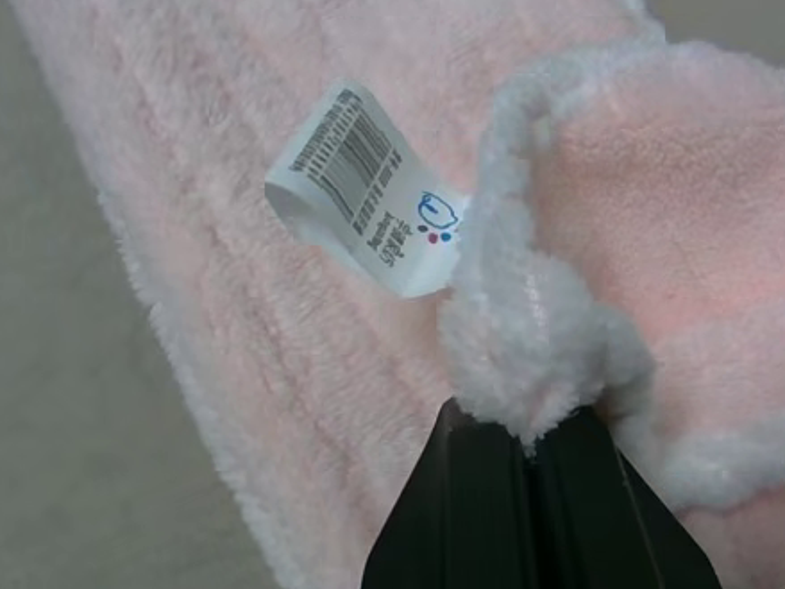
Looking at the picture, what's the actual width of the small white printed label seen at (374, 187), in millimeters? about 27 mm
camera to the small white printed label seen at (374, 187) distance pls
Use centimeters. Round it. about 10 cm
